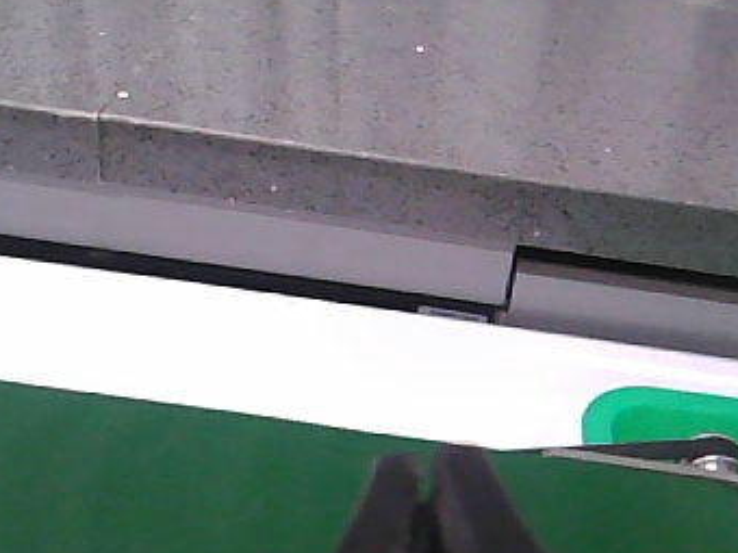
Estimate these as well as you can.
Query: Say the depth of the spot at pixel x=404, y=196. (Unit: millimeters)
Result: 549 millimeters
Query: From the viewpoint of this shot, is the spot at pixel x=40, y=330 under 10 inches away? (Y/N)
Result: N
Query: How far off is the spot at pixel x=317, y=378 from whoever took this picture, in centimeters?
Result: 53 centimeters
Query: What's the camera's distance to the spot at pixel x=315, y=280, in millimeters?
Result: 601 millimeters
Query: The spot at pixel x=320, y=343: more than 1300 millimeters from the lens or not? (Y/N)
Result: N
